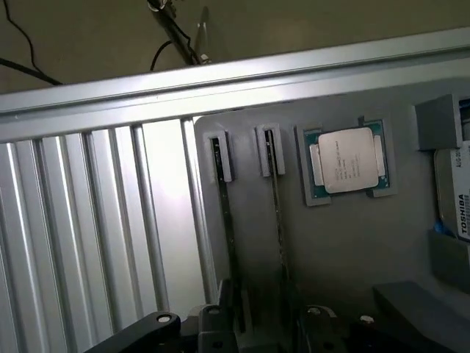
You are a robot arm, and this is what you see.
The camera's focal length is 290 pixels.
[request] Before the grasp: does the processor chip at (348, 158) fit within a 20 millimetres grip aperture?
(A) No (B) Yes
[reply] (A) No
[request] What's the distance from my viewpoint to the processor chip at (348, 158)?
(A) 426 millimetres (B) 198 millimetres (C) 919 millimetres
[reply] (B) 198 millimetres
